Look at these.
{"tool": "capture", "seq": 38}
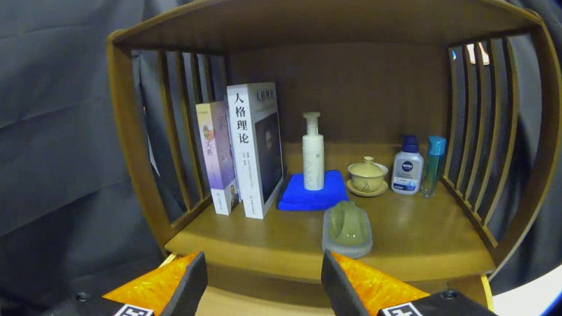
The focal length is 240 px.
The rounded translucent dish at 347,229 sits 12.1 in from the camera.
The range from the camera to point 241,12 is 9.7 in.
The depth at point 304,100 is 21.3 in.
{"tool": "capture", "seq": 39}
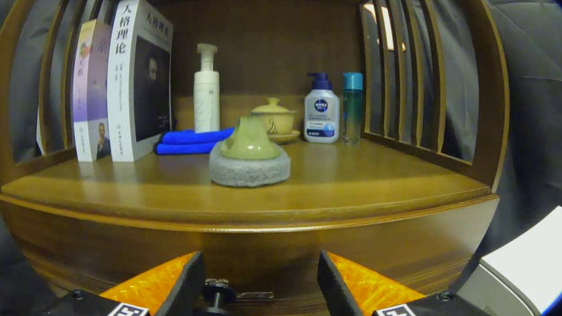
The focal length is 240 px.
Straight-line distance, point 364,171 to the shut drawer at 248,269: 6.2 in.
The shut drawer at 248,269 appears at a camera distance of 5.6 in.
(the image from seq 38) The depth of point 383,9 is 9.3 in.
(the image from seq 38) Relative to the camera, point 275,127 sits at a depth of 19.5 in.
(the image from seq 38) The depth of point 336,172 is 22.1 in.
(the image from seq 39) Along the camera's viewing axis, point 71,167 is 8.6 in out.
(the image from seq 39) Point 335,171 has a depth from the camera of 9.4 in.
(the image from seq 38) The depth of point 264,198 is 16.8 in.
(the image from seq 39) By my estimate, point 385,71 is 14.7 in from the camera.
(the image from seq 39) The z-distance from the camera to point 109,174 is 8.2 in.
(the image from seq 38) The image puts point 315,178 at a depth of 19.1 in.
